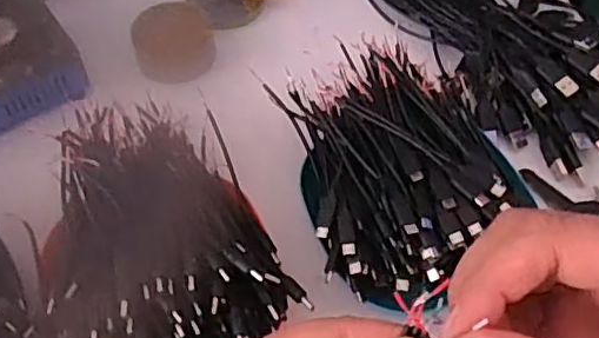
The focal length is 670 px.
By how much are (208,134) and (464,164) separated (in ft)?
0.541

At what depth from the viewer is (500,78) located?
1.643 ft

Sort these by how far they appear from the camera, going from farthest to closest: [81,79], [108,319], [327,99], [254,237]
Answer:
1. [81,79]
2. [327,99]
3. [254,237]
4. [108,319]

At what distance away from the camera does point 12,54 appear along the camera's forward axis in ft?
1.580

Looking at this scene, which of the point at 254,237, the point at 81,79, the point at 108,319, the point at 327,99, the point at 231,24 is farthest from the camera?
the point at 231,24

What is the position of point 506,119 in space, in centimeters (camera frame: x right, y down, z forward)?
(15.1, -3.6, 49.4)

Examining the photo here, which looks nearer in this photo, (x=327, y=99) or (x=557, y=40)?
(x=327, y=99)

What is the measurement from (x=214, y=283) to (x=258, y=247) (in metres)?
0.047

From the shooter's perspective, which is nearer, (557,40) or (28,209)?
(28,209)

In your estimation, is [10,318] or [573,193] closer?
[10,318]

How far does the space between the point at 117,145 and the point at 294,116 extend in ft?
0.400

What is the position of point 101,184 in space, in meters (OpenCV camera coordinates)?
(-0.115, 0.009, 0.387)

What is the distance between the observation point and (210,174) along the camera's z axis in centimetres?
42.7

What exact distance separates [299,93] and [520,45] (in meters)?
0.174

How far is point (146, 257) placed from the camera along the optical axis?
0.354 m

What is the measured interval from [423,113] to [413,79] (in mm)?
32

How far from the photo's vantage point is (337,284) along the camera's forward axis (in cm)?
39.7

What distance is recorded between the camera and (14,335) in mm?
364

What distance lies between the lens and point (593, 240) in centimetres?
20.3

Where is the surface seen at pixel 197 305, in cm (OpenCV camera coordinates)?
(-5.4, 7.2, 35.3)

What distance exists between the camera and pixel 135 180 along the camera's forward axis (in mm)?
395

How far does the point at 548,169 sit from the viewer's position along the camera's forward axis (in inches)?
18.99

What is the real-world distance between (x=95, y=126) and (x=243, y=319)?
155 millimetres
